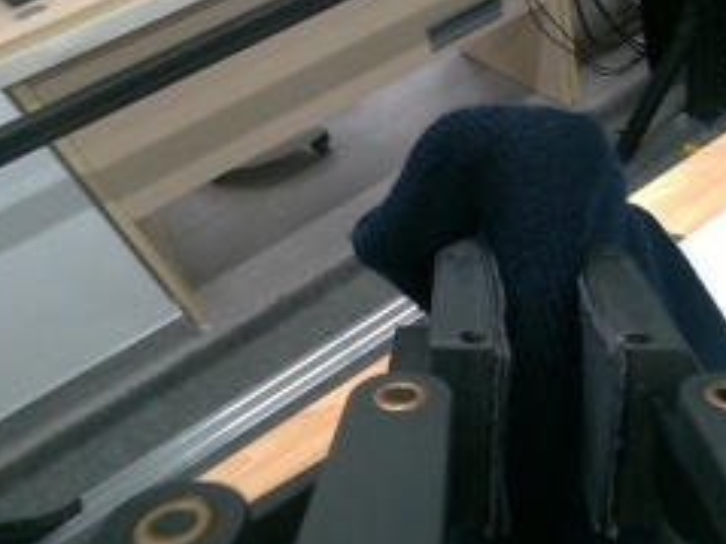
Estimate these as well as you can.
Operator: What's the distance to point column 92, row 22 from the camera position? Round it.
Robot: 119 cm.
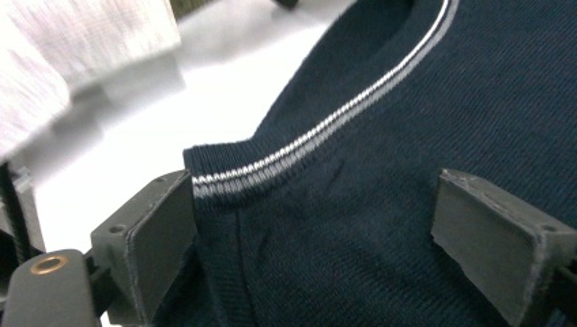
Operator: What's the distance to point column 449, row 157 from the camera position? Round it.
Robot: 10 cm.
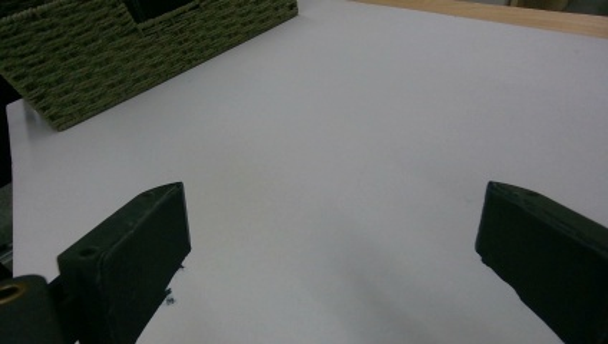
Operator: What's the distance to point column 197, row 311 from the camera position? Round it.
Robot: 18 cm.
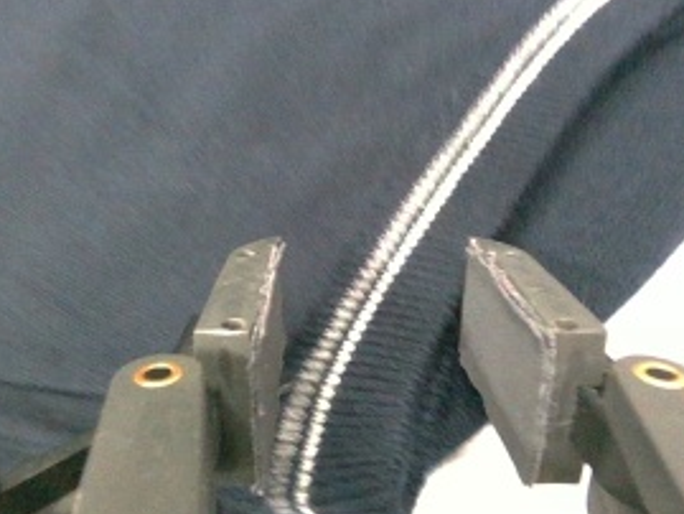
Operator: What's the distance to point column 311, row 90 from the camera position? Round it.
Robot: 15 cm.
